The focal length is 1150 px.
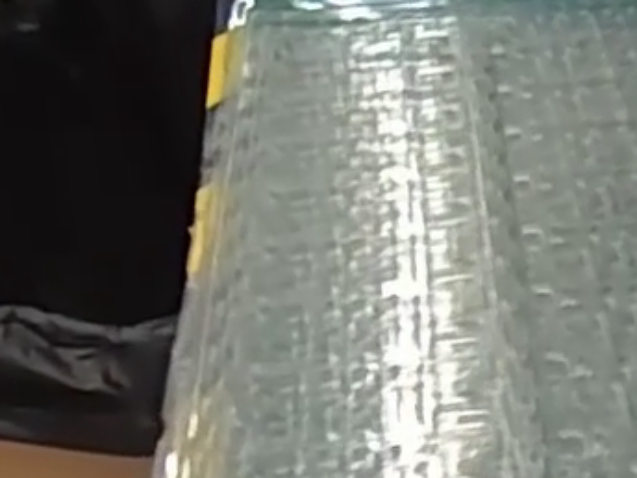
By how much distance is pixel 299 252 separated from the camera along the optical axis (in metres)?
0.491

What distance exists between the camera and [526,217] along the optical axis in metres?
0.498

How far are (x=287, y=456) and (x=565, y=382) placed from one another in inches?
4.33

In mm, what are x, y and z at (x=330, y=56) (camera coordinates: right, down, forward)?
(7, -99, 620)

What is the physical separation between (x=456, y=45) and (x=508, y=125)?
8.5 cm

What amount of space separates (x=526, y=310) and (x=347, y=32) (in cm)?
23.7

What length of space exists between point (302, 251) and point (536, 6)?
0.233m

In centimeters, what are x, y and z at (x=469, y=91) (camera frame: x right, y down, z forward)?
(7.8, -7.6, 58.6)

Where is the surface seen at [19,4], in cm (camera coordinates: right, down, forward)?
(-27.8, -22.0, 109.7)

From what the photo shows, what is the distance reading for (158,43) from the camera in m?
1.072

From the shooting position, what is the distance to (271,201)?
52.7 centimetres

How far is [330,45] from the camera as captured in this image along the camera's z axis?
2.056 ft

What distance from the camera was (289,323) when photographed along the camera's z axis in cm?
46.1

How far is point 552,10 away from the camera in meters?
0.629

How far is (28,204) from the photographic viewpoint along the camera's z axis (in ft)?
3.472

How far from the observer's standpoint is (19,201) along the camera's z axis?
3.466 feet
